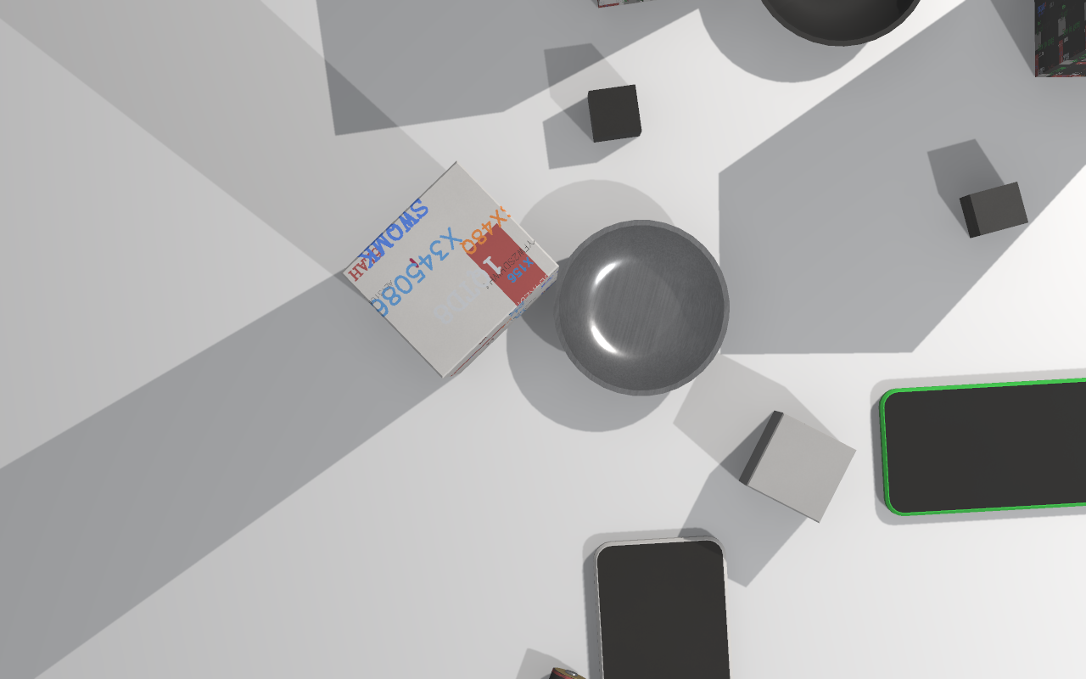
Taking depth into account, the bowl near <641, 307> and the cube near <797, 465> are 12 cm apart.
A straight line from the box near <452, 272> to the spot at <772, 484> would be 25 cm long.
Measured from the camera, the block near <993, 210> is 108 cm away.
